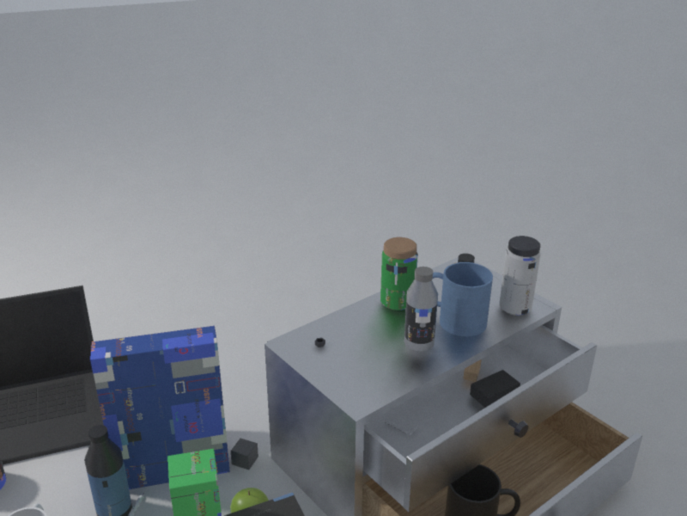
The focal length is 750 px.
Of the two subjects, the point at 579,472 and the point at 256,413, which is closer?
the point at 579,472

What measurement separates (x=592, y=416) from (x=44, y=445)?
40.98 inches

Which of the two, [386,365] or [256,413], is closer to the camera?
[386,365]

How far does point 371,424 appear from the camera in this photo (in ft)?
4.255

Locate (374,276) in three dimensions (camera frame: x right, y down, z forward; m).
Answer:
(0.084, 0.050, 2.006)

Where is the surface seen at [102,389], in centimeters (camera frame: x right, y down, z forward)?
(-39.9, 21.7, 123.5)

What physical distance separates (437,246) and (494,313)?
2.585ft

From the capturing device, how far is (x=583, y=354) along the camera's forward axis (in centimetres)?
130.4

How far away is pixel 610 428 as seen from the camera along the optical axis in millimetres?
1350

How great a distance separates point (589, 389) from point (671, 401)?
16.6 cm

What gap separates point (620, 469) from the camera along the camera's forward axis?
1.302 metres

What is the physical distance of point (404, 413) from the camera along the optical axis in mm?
1322

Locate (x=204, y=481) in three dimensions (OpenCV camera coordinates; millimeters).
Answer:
(-206, 330, 1106)

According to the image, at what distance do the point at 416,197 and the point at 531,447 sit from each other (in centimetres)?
116.2

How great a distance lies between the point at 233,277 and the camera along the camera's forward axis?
1998 mm

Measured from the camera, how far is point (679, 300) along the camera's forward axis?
6.271 ft

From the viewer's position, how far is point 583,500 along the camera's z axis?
1.248m

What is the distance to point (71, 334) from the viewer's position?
1586 millimetres

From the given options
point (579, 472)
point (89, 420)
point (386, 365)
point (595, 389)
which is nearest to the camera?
point (386, 365)

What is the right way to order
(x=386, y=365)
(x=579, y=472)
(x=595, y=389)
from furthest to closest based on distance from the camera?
(x=595, y=389)
(x=579, y=472)
(x=386, y=365)

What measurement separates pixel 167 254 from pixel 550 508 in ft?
4.292

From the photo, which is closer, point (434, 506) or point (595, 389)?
point (434, 506)

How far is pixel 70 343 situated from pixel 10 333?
12.0 cm
